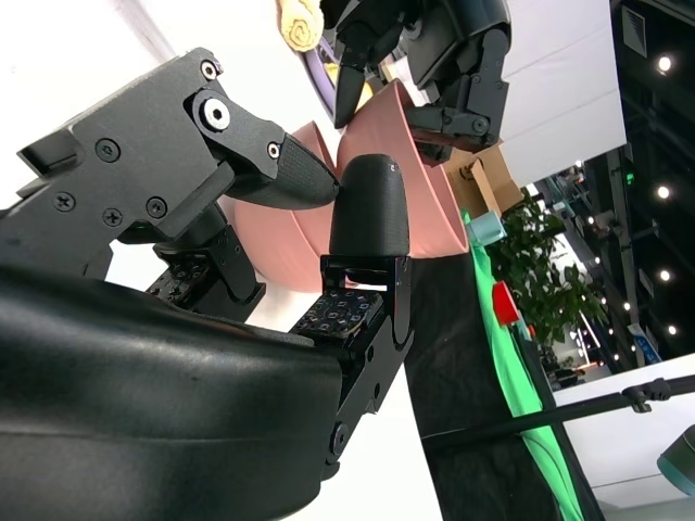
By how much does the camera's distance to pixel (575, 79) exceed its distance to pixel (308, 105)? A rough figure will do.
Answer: 137 centimetres
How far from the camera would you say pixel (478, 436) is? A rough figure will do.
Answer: 79 centimetres
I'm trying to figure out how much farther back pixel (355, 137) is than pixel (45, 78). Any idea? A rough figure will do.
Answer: 9 centimetres
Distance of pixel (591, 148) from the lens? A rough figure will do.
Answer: 222 centimetres
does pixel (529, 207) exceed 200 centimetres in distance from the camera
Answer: yes
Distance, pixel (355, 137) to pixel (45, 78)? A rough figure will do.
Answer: 17 centimetres
